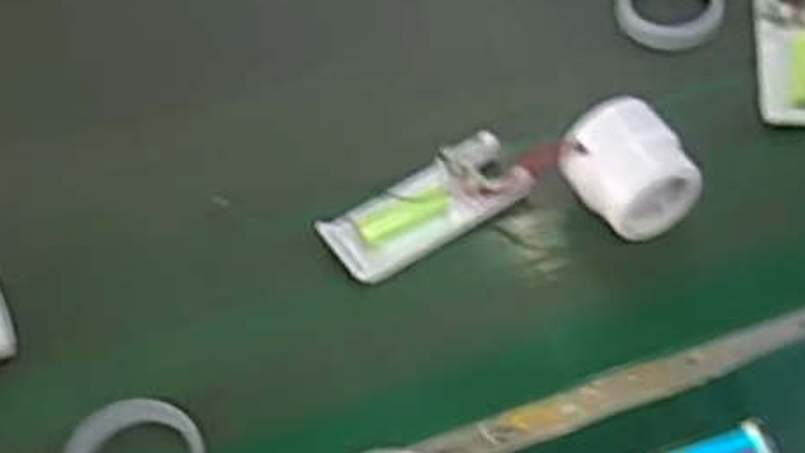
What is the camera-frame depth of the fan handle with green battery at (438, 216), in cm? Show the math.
Opposite edges: (341, 265), (519, 164)
Real size parallel to the image plane: about 10.6 cm
Size in the image = sqrt((519 - 341)^2 + (265 - 164)^2) = 205 px
Focal length: about 1110 px
Depth = focal length * real size / size in the image = 1110 * 10.6 / 205 = 57.4 cm
